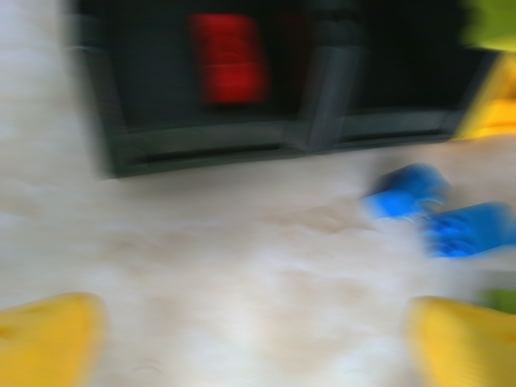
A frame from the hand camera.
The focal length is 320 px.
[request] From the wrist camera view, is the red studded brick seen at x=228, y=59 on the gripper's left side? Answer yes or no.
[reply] yes
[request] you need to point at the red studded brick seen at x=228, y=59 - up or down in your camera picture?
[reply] up
